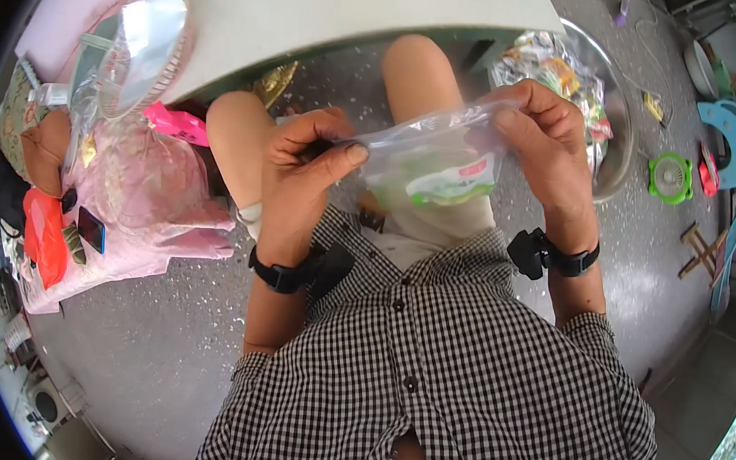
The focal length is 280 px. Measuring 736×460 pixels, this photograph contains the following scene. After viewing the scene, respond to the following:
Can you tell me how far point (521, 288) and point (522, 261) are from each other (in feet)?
2.354

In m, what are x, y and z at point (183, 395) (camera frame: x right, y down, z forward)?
(-0.887, 0.775, 0.898)

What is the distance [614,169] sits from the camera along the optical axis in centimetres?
63.0

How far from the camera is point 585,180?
0.530 feet

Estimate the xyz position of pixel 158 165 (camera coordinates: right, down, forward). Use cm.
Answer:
(-43.1, -12.8, 43.0)

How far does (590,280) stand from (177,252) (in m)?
0.725

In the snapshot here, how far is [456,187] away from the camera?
242 millimetres

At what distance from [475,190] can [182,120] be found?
1.554 ft

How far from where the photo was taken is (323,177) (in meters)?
0.181

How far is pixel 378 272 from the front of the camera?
356 mm

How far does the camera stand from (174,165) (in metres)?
0.466

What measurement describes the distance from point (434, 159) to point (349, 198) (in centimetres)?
31.7

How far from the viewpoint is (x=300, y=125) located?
0.592ft

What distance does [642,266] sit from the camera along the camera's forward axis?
0.789m

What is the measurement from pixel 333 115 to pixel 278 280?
162mm

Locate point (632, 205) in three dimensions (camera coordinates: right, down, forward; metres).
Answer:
(1.136, -0.106, 0.766)

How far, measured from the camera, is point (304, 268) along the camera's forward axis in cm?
27.9
